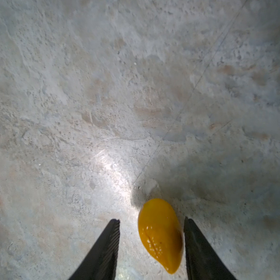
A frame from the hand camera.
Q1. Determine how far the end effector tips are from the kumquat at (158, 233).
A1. 7 millimetres

